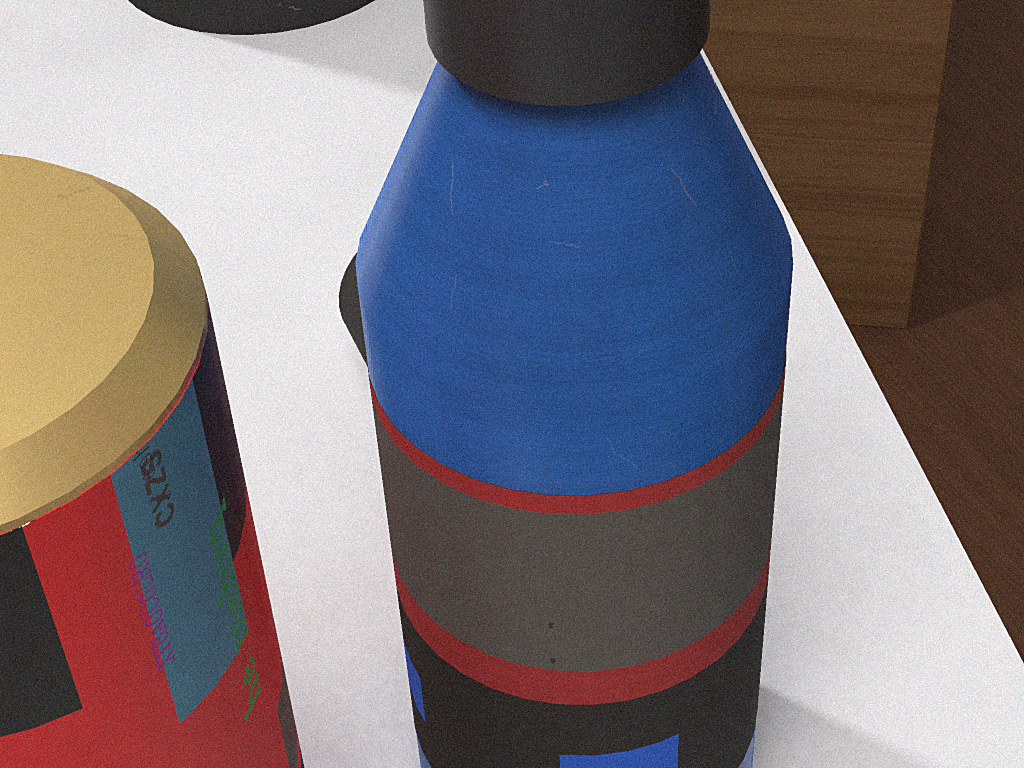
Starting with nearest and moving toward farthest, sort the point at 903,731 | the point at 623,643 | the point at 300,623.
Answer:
the point at 623,643 < the point at 903,731 < the point at 300,623

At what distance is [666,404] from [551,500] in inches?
0.73

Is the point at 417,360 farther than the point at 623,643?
No

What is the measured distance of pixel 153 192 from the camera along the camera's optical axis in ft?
1.30

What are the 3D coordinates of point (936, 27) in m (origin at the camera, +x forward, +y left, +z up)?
(1.877, -0.426, 0.357)

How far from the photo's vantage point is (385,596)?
31.4 cm

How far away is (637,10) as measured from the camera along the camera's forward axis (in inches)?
7.14

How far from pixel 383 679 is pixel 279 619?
2.2 cm

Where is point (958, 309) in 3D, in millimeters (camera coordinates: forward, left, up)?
(2181, -520, 87)

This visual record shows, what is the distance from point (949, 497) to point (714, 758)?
1.77m

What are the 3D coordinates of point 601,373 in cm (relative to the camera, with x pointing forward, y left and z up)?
(20.0, -1.0, 0.1)

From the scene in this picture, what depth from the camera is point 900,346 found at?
2.14 m

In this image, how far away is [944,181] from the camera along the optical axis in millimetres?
2354

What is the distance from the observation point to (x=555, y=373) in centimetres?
20.0

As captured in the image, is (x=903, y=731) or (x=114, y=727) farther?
(x=903, y=731)

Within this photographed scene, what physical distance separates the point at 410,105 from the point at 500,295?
22.4 cm

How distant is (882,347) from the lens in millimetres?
2141

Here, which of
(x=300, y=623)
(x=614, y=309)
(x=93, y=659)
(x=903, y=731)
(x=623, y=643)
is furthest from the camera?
(x=300, y=623)

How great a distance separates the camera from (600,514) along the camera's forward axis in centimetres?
21.4

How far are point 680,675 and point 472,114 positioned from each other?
8.3 cm

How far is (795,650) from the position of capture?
0.30 m

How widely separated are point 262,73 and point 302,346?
94 millimetres
